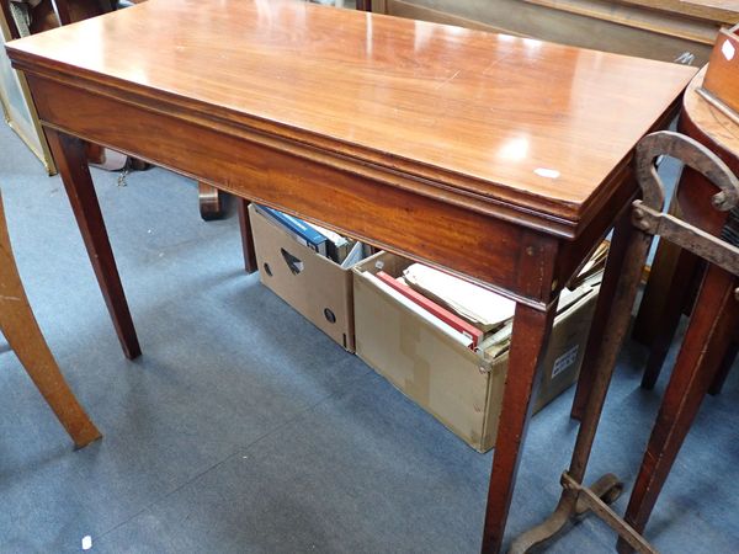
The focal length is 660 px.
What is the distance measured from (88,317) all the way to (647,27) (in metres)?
1.54

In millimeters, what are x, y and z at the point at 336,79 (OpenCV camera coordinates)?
(-50, -305, 1015)

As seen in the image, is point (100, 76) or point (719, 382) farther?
point (719, 382)

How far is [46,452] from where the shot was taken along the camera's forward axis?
142 centimetres

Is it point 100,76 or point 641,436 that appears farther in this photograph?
point 641,436

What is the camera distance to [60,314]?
1.79 meters

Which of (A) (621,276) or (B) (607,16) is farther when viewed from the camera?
(B) (607,16)

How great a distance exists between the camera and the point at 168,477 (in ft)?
4.46

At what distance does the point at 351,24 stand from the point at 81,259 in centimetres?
121

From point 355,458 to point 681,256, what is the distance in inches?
30.8

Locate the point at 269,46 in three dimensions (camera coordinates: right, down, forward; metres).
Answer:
(-0.18, -0.41, 1.16)

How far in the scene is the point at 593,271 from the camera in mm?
1462

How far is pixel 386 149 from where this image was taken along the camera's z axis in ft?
2.63

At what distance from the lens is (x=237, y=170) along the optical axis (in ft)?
3.29

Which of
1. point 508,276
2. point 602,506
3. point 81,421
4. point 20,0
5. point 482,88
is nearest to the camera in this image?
point 508,276

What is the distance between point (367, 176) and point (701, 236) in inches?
15.7

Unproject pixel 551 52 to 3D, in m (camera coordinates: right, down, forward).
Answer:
(0.30, -0.37, 1.09)

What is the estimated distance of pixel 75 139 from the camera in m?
1.29

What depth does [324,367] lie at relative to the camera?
1605mm

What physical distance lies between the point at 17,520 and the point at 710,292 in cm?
129

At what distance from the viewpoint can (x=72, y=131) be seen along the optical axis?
1.22 meters

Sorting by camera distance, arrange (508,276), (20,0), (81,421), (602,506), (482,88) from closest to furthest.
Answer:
(508,276) → (482,88) → (602,506) → (81,421) → (20,0)

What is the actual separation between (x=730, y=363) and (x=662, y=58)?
0.68 meters
